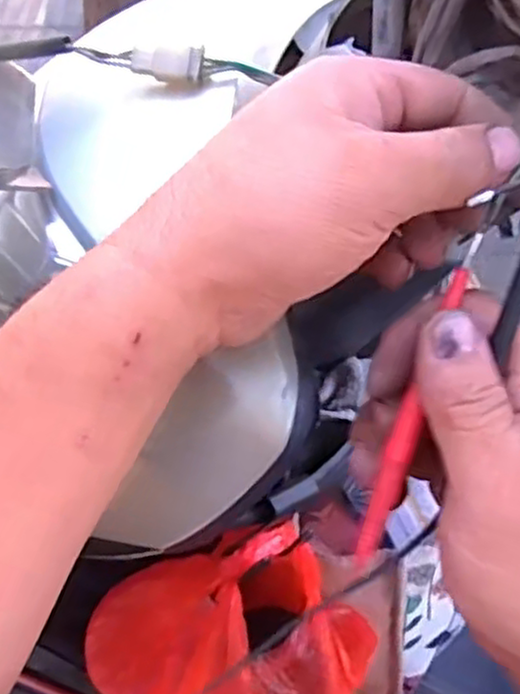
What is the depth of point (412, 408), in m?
0.257
